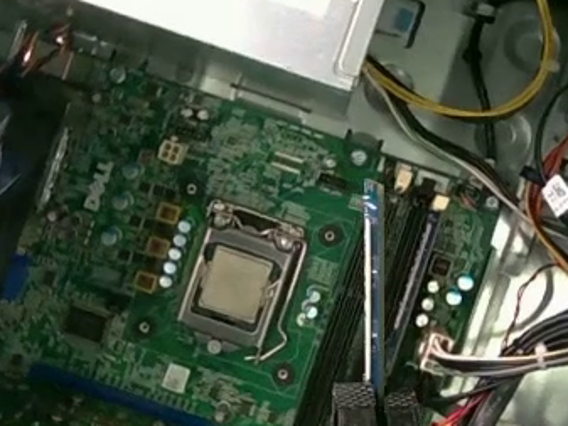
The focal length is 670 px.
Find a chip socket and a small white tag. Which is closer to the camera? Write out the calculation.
Chip socket: at (248, 261), depth ≈ 33.6 cm
Small white tag: at (560, 194), depth ≈ 26.5 cm
Comparison: 26.5 < 33.6
Closer: small white tag
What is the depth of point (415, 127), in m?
0.338
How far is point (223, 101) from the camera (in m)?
0.345
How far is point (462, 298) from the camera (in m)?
0.342
